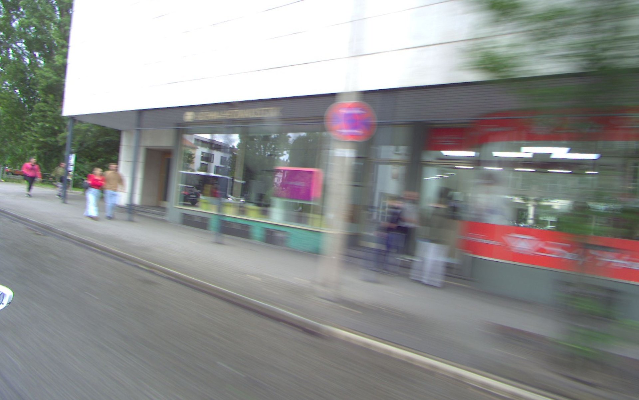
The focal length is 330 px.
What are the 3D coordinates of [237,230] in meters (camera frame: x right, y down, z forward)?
(-2.70, 0.68, 10.65)

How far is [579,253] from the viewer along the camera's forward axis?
3.59 metres

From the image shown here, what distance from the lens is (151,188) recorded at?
49.3ft

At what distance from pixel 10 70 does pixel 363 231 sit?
27955mm

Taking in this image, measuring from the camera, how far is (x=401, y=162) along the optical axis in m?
8.86

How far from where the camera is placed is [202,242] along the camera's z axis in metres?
8.76

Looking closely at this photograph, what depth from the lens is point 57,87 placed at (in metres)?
23.8

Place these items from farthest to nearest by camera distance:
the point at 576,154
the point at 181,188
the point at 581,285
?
the point at 181,188, the point at 576,154, the point at 581,285

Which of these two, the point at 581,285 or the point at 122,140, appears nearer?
the point at 581,285

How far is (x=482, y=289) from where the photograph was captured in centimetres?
688

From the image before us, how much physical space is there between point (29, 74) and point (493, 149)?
1181 inches

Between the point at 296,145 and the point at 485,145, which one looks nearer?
the point at 485,145

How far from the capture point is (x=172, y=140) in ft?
45.2

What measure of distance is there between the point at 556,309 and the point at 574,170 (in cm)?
406

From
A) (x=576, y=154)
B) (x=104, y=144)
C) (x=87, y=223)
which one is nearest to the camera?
(x=576, y=154)

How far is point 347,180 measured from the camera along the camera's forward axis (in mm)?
13115

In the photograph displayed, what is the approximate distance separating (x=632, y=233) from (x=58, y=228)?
1273 centimetres

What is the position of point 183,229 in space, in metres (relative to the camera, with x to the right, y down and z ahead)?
(-4.54, 0.64, 10.83)

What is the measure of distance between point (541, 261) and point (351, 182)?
7.61 metres

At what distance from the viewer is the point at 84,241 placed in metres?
7.49

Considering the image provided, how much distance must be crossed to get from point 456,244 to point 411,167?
8.36 ft

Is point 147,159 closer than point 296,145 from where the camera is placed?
No

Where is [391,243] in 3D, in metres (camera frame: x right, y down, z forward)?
(1.57, 0.75, 7.35)
